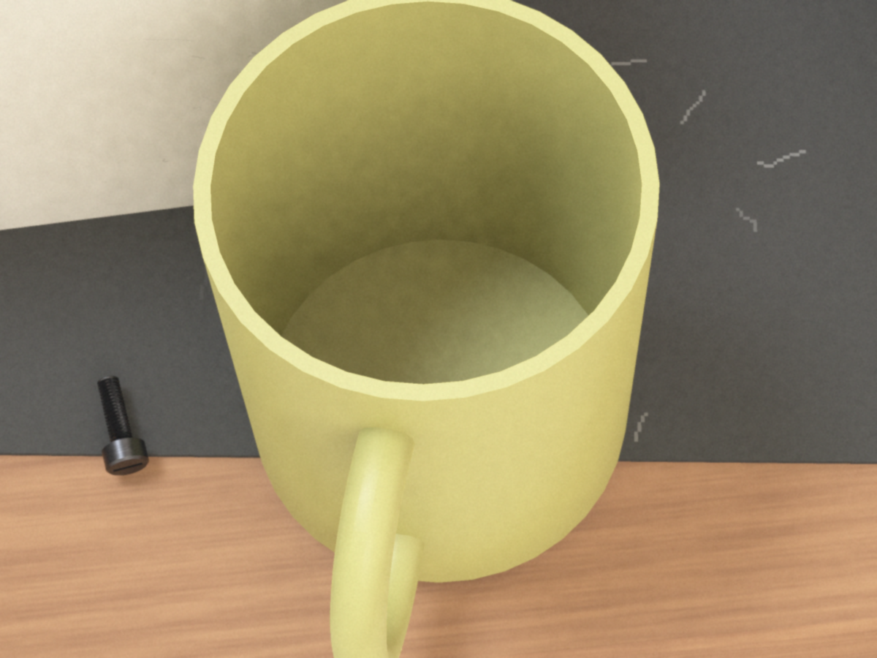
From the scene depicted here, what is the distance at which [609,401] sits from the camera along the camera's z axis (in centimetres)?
40.5

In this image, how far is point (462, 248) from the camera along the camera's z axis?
0.478m

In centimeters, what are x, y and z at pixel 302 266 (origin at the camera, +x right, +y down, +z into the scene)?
(-2.9, -1.3, 46.0)

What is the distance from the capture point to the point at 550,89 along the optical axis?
40.3cm

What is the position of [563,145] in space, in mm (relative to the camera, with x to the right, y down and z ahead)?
(24, -36, 418)

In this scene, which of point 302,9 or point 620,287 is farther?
point 302,9

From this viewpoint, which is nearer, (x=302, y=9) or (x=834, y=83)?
(x=302, y=9)

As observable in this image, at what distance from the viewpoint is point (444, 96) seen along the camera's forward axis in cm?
42.1

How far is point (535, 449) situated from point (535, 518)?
0.130 ft

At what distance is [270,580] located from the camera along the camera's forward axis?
0.453m

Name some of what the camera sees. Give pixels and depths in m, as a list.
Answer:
- bolt [122, 444]: 0.455 m

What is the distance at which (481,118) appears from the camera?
426mm

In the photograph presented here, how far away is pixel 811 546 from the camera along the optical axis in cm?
45.3

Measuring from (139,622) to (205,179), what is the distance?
0.385ft

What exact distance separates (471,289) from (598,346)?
0.351 feet

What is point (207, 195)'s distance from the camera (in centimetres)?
37.5

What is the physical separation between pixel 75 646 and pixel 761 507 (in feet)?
0.488
